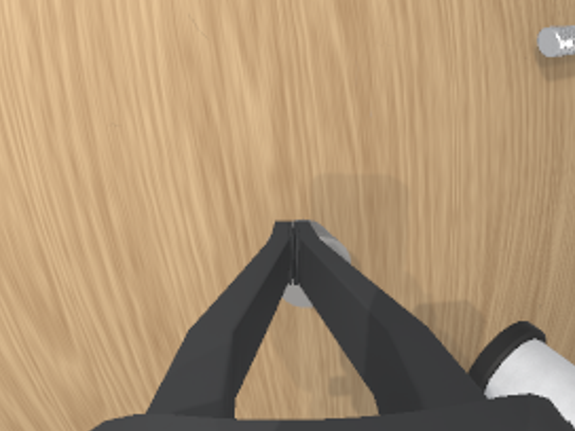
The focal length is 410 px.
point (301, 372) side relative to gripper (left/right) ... right
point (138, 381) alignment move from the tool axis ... left 8 centimeters, then down 11 centimeters
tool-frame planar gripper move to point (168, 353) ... left 6 centimeters, then down 9 centimeters
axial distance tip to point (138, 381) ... 3 centimeters
